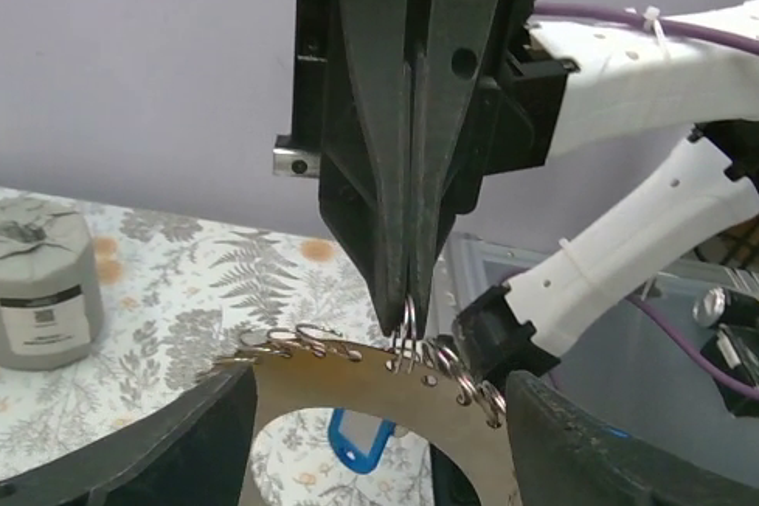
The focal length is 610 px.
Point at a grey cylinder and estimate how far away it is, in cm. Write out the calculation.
Position in the image: (20, 258)
Opposite edges: (8, 198), (45, 368)
Apparent size = sqrt((45 - 8)^2 + (368 - 198)^2) = 174 px
Real size: about 14.9 cm
Depth = focal length * real size / apparent size = 610 * 14.9 / 174 = 52.2 cm
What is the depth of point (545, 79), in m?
0.303
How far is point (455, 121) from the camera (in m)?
0.176
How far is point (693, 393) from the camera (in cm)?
71.9
